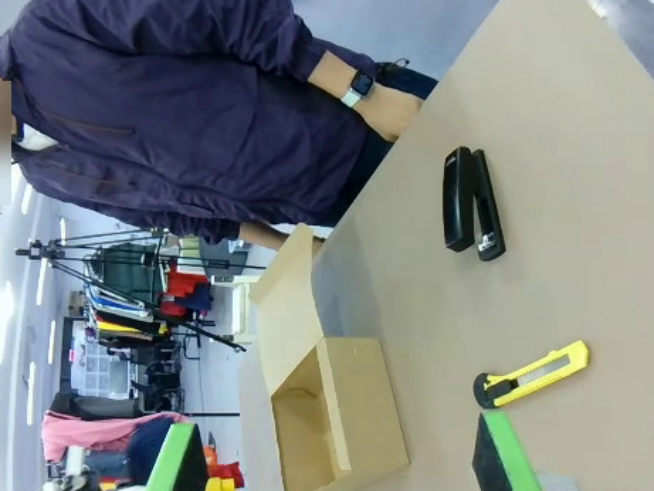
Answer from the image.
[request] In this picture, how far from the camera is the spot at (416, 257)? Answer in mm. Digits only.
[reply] 636
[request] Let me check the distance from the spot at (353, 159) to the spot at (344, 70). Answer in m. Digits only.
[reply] 0.172
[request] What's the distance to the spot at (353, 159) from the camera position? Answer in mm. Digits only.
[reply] 888
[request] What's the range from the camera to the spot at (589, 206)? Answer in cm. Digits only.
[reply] 40.4
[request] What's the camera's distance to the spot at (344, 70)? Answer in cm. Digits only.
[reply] 77.0
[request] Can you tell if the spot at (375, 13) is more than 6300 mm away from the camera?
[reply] no
